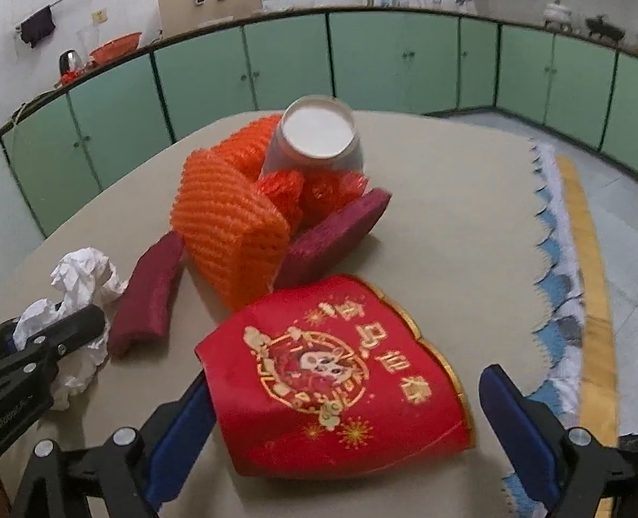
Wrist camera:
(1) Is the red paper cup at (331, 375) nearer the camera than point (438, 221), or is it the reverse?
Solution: red paper cup at (331, 375)
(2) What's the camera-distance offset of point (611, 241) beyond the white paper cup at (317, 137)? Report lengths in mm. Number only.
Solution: 650
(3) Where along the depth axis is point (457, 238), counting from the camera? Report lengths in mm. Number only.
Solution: 195
